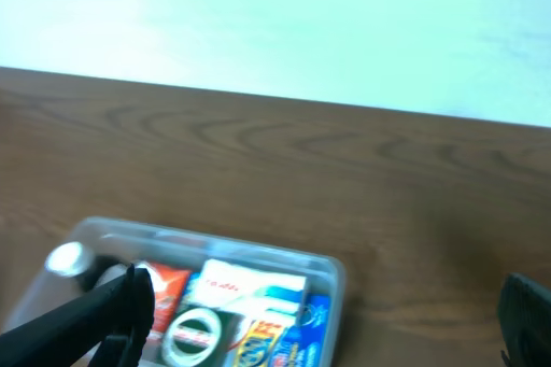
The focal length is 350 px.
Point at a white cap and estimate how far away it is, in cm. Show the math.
Location: (71, 257)
Edge pixels: (53, 251), (87, 268)
Span in pixels = √((87 − 53)² + (268 − 251)²) = 38 px
Physical span ≈ 3.8 cm
Depth = focal length × physical span ÷ span in pixels = 350 × 3.8 ÷ 38 = 35.0 cm
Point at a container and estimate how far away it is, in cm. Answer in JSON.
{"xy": [132, 241], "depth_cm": 42.3}
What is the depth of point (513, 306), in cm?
8.9
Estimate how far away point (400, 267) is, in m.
0.43
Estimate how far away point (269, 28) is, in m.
0.53
